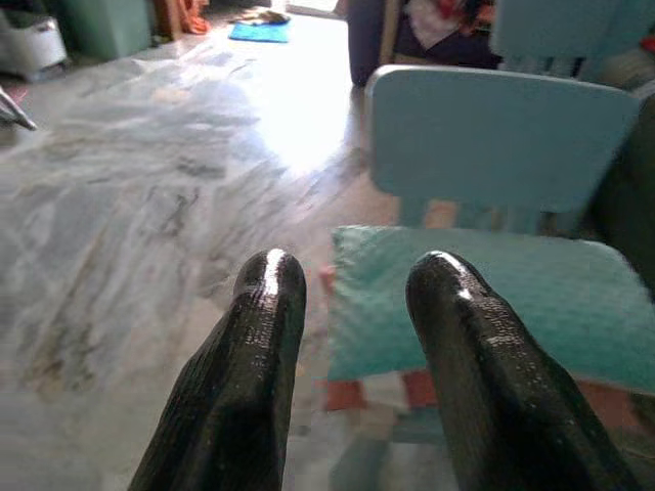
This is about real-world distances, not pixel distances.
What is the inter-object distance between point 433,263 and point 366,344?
17.03 inches

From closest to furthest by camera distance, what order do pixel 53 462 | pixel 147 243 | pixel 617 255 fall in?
pixel 617 255
pixel 53 462
pixel 147 243

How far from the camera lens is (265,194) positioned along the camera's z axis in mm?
1444

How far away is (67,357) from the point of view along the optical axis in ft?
3.140

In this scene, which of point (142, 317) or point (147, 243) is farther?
point (147, 243)

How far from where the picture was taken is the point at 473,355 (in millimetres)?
68

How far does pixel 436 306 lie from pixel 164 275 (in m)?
1.173

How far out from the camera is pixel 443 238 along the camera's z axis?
2.031 ft

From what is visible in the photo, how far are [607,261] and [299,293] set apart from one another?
25.99 inches

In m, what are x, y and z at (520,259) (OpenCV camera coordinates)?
(0.267, 0.025, 0.583)

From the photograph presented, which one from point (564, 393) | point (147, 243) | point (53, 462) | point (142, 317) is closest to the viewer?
point (564, 393)

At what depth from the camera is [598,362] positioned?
20.01 inches

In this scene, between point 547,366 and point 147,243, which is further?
point 147,243

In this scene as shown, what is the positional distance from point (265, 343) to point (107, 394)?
39.77 inches

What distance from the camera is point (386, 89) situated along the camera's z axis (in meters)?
0.592

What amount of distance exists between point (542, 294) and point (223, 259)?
89.8 centimetres

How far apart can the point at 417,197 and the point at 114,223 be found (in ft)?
3.349

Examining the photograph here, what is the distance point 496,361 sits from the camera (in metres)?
0.064

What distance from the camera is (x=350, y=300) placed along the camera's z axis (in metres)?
0.550

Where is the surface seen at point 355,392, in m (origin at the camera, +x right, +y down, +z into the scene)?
(0.032, 0.196, 0.540)

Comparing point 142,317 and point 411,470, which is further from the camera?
point 142,317

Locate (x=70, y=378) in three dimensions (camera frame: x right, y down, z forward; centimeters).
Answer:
(-58.0, 30.6, 92.0)

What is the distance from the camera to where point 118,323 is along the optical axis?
3.380 feet
